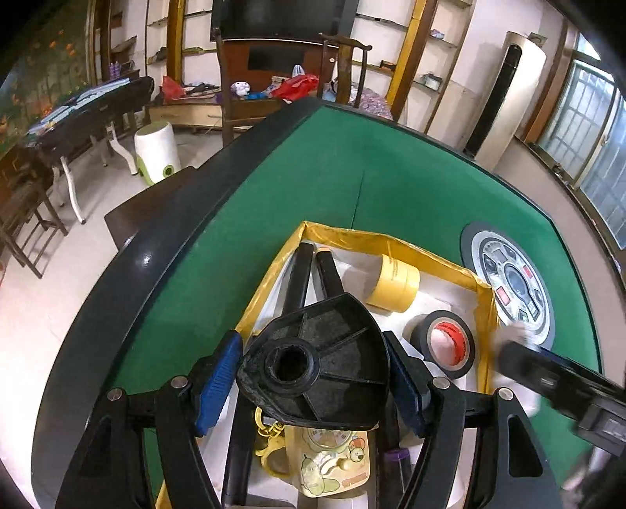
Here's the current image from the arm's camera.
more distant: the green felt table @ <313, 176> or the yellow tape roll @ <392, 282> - The green felt table.
